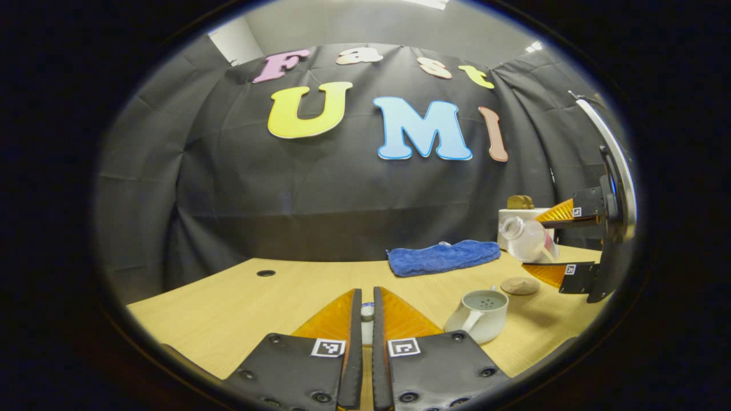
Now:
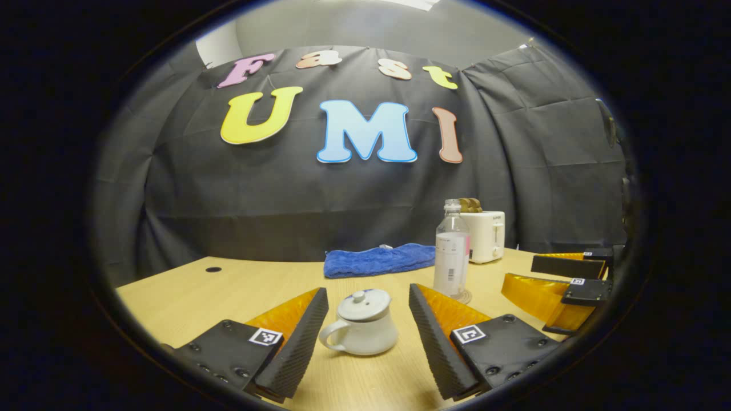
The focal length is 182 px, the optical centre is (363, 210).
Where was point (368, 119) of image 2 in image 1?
[422, 116]
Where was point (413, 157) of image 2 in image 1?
[469, 155]
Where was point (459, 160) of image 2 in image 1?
[506, 159]
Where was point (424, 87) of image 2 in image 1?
[466, 86]
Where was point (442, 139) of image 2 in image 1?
[490, 138]
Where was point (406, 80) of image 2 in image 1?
[448, 79]
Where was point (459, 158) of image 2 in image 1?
[505, 157]
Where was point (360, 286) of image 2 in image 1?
[436, 282]
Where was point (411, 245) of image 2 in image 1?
[468, 242]
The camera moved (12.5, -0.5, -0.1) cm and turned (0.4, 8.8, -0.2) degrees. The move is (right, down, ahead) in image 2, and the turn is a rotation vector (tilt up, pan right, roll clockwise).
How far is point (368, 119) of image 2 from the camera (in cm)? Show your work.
Match in image 1: (422, 116)
Lens distortion: too large to triangulate
Depth ≈ 66.8 cm
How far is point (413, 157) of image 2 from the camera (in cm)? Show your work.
Match in image 1: (469, 155)
Lens distortion: too large to triangulate
Depth ≈ 68.0 cm
